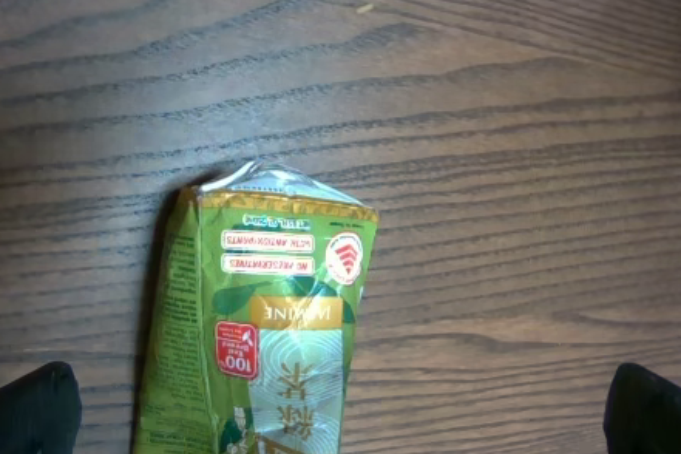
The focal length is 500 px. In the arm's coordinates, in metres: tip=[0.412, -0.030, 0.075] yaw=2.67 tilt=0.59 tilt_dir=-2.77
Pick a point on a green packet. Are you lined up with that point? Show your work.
Green packet: pixel (267, 246)
Spot straight below the gripper: (270, 340)
Gap right in the image ≈ 0.000 m
Gap up in the image ≈ 0.024 m
Image right, in the arm's axes = (cos(yaw), sin(yaw)) = (cos(2.67), sin(2.67)) = (-0.891, 0.454)
Image up, in the arm's axes = (-sin(yaw), cos(yaw)) = (-0.454, -0.891)
Move = gap right × image right + gap up × image up = 0.000 × (-0.891, 0.454) + 0.024 × (-0.454, -0.891) = (-0.011, -0.021) m
Target = tip + move = (0.412, -0.030) + (-0.011, -0.021) = (0.401, -0.051) m
Distance to move = √((-0.011)² + (-0.021)²) = 0.024 m
Lined up (within 0.02 m)? 0.024 ≥ 0.02, so no
